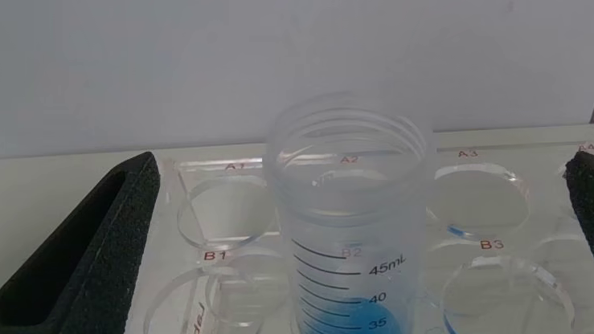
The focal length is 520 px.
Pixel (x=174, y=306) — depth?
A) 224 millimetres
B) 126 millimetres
A
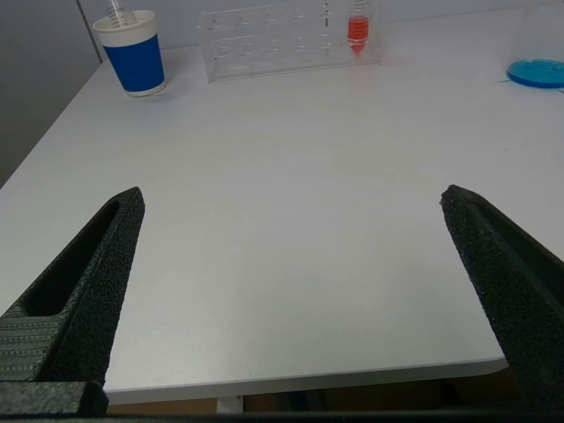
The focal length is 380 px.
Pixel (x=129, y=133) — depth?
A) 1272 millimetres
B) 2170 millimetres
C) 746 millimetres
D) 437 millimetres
D
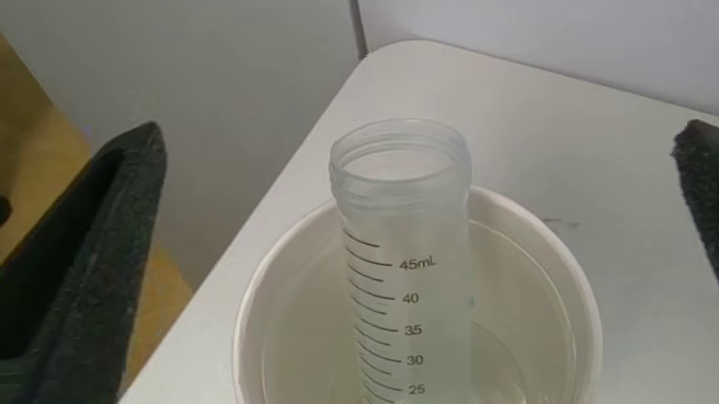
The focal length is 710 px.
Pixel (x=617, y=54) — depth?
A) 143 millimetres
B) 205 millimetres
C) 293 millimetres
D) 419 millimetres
C
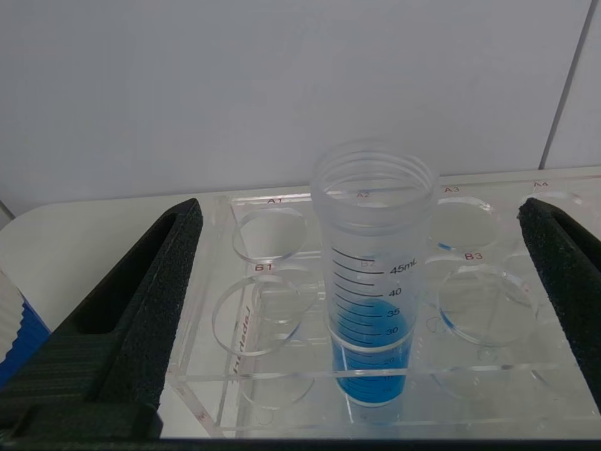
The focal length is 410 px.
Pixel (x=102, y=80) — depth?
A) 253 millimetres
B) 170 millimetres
A
